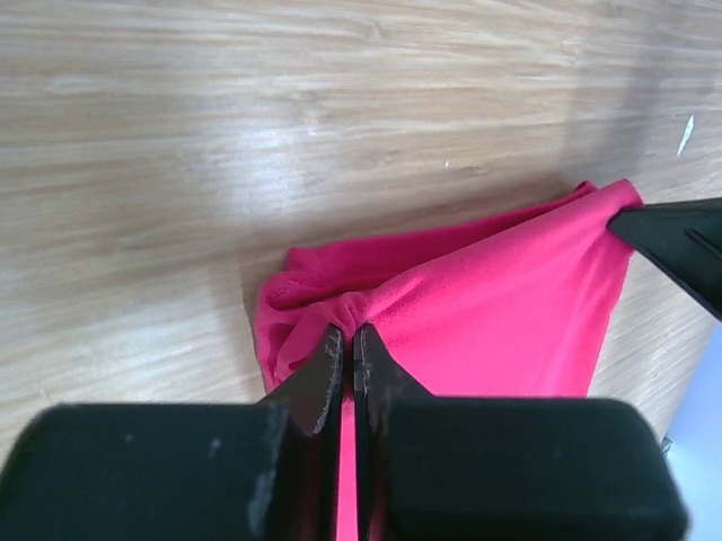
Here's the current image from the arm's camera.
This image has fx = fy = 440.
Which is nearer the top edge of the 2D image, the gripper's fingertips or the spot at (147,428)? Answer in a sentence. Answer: The gripper's fingertips are nearer the top of the 2D image than the spot at (147,428).
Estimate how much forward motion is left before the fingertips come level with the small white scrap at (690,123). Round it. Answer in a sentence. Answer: The approach-axis offset between the TCP and the small white scrap at (690,123) is 0.20 meters.
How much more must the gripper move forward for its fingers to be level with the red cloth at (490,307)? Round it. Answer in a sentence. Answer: Only counting the approach direction, the red cloth is forward of the fingertip plane by 0.04 meters.
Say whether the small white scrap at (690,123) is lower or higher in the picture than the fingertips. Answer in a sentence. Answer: The small white scrap at (690,123) is higher in the picture.
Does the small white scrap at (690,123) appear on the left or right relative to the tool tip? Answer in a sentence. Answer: The lateral correction needed for the small white scrap at (690,123) is to the right.
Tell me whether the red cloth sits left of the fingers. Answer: No.
